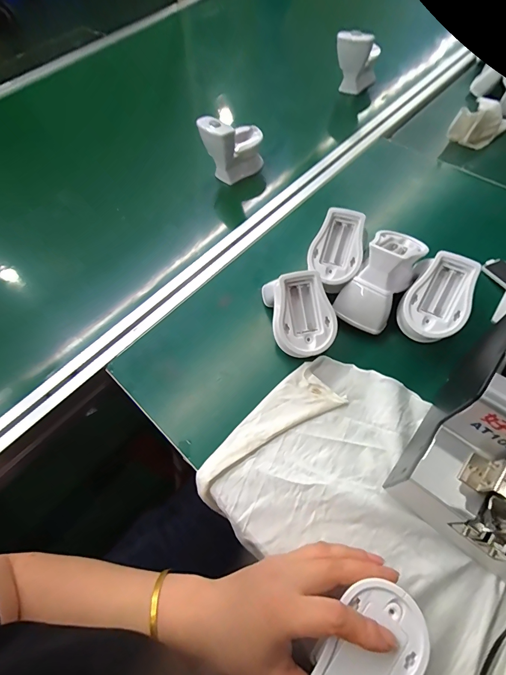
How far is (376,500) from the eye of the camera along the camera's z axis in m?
0.323

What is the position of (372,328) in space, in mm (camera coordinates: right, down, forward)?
(141, -10, 395)

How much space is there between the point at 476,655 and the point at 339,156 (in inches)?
24.98

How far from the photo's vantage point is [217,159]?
551 millimetres

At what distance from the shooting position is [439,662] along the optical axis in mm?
264

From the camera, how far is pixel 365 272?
38.9 cm

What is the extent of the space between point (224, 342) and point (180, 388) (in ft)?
0.357

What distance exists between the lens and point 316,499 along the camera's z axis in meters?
0.327

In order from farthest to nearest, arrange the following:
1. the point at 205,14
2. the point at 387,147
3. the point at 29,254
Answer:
the point at 205,14 > the point at 29,254 > the point at 387,147

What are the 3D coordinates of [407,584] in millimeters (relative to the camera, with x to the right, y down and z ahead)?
(134, 214, 291)

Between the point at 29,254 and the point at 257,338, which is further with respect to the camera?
the point at 29,254

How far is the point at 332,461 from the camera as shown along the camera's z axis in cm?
34.4

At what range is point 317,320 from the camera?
1.208 feet

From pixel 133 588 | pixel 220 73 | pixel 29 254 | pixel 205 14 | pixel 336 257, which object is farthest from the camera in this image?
pixel 220 73

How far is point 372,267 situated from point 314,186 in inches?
9.40

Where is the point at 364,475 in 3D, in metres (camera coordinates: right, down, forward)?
(0.112, 0.138, 0.338)

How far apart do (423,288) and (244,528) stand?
0.307 metres

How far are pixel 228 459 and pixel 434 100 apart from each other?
2.446ft

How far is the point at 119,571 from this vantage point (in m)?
0.318

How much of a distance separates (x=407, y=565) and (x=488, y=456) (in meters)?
0.124

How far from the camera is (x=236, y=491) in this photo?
1.118 feet

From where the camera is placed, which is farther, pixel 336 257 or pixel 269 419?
pixel 336 257

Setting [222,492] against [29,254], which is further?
[29,254]
